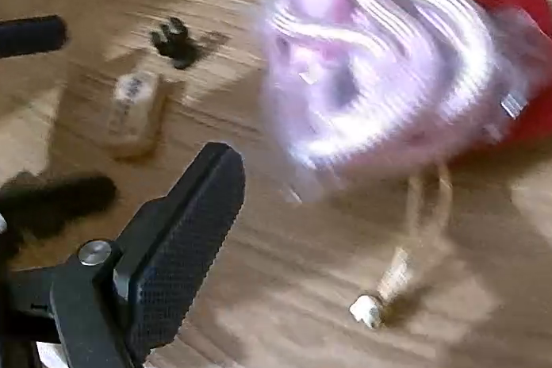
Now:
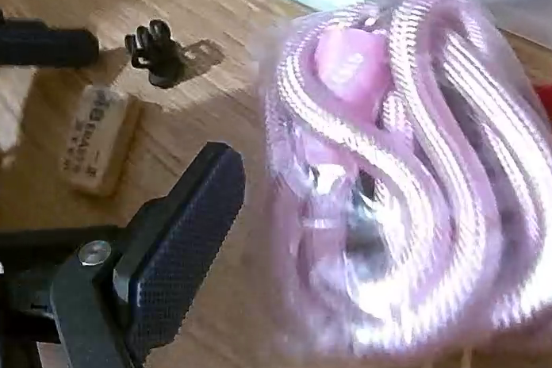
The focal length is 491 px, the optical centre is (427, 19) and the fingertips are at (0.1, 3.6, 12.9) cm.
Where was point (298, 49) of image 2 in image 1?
out of view
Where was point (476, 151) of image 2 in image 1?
[417, 20]
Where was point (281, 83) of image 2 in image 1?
[275, 21]
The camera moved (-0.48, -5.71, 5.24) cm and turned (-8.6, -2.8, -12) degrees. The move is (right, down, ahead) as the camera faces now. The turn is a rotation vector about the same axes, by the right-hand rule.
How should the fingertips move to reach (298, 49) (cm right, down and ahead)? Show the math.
Same point in image 1: out of view, so can't triangulate
Depth by eye ≈ 14.0 cm
Right of the camera = (x - centre x) · depth / focal length = (298 - 427) · 14.0 / 491 = -3.7 cm
Down from the camera = (y - centre y) · depth / focal length = (49 - 19) · 14.0 / 491 = 0.9 cm
From the fingertips = (right, down, depth) - fingertips = (-3.7, 0.9, 14.0) - (0.1, 3.6, 12.9) = (-3.8, -2.7, 1.1) cm
Would the fingertips close on that exact spot? no
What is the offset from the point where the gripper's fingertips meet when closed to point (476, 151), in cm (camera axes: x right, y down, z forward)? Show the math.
Same point in image 1: (417, 20)
Lens distortion: small
Corrected for the turn = (417, 20) rotated by (8.6, 2.8, 12) degrees = (449, -53)
Disparity in y = -53 - 151 = -204 px
Pixels from centre = -53 - 19 = -72 px
Depth = (focal length · move down - pixels from centre · move ahead) / disparity = (491 · (-5.71) - (-72) · 5.24) / (-204) = (-2803.61 - (-377.28)) / (-204) = -2426.33 / (-204) = 11.9 cm
Right of the camera = (x - centre x) · depth / focal length = (476 - 427) · 11.9 / 491 = 1.2 cm
Down from the camera = (y - centre y) · depth / focal length = (151 - 19) · 11.9 / 491 = 3.2 cm
From the fingertips = (right, down, depth) - fingertips = (1.2, 3.2, 11.9) - (0.1, 3.6, 12.9) = (1.1, -0.4, -1.0) cm
Would the fingertips close on that exact spot? yes
